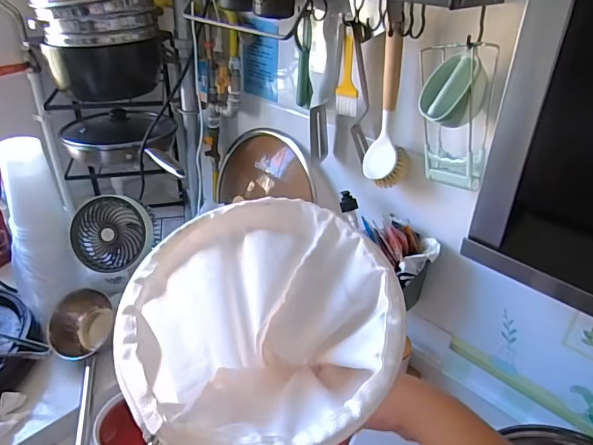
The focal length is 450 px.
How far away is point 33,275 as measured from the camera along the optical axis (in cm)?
81.9

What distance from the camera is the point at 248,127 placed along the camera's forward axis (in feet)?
3.34

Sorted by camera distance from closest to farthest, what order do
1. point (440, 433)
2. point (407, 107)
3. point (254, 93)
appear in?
point (440, 433) < point (407, 107) < point (254, 93)

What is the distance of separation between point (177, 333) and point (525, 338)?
1.894 feet

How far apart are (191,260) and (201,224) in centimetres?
3.1

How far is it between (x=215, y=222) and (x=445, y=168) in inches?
16.45

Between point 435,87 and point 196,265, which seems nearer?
point 196,265

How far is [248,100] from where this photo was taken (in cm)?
97.9

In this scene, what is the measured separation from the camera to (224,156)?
108.6 centimetres

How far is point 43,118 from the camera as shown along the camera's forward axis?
1.05m

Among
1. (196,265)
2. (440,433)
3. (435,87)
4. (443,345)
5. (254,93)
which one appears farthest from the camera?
(254,93)

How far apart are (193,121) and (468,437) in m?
0.90

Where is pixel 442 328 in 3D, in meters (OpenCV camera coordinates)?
(0.262, 0.189, 0.818)

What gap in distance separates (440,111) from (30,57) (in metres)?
0.90

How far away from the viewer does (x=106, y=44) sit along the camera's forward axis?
862 millimetres

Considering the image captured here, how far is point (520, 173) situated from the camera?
1.731ft

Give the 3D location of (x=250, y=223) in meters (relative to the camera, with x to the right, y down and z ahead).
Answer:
(-0.037, 0.000, 0.370)

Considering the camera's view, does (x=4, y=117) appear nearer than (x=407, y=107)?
No

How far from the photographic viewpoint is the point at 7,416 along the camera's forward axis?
0.72 meters

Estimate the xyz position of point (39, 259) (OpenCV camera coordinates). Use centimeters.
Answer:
(-43.7, 6.3, 78.0)

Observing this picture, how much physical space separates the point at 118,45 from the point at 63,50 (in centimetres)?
10.0

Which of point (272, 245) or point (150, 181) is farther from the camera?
point (150, 181)

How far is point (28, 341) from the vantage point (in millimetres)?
775
